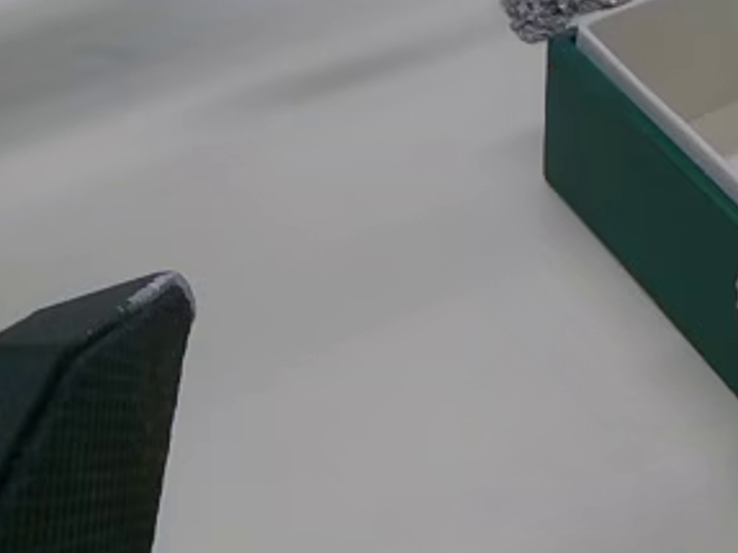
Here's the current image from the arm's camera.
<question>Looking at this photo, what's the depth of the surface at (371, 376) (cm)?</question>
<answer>About 28 centimeters.</answer>
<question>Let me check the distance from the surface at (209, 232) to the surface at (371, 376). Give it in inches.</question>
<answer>approx 3 inches</answer>
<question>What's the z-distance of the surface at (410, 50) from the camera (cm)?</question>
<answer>Close to 37 centimeters.</answer>
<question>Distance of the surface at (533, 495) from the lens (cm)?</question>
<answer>Approximately 25 centimeters.</answer>
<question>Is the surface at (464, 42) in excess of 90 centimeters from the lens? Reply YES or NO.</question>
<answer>NO</answer>
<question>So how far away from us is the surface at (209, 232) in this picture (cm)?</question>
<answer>Close to 32 centimeters.</answer>
